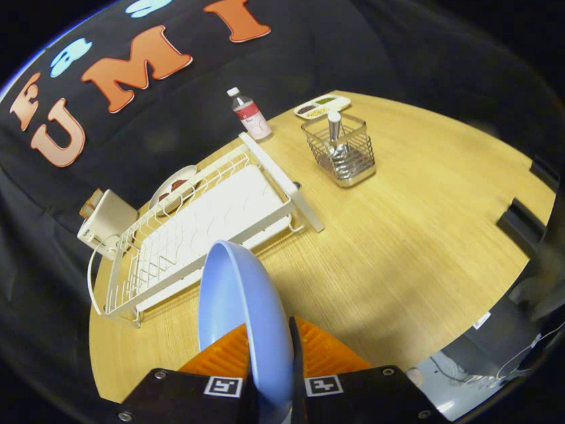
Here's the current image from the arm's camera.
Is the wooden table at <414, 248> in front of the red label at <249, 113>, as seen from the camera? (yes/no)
yes
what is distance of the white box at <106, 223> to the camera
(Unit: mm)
457 millimetres
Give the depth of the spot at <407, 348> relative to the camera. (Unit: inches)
5.5 inches
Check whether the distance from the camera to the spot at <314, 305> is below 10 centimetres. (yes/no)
no
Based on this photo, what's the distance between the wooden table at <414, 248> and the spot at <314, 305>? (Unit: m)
0.135 metres
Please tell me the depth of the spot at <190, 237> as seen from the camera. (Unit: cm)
40.3 centimetres
